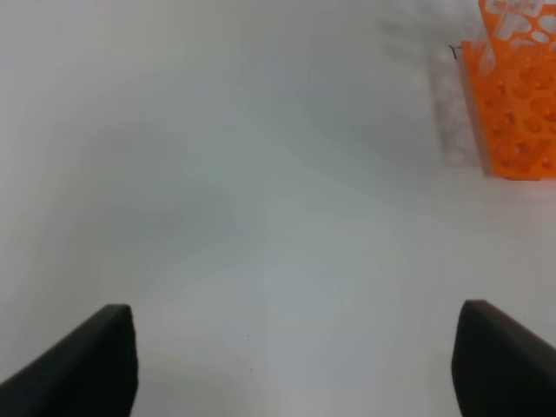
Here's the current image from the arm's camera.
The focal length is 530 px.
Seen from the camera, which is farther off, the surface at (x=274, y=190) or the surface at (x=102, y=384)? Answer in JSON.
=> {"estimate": "surface at (x=274, y=190)"}
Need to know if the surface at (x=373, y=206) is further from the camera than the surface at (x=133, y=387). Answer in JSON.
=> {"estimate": true}
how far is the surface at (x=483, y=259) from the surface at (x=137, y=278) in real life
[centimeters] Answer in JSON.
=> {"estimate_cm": 24.7}
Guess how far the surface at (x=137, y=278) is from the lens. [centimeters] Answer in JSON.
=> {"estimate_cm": 35.7}
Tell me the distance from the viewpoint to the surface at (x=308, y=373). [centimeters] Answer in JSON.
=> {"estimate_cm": 32.4}
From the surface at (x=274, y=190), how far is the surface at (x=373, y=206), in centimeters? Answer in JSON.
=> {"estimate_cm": 7.8}
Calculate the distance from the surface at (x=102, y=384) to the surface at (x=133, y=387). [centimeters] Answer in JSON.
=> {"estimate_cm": 2.0}
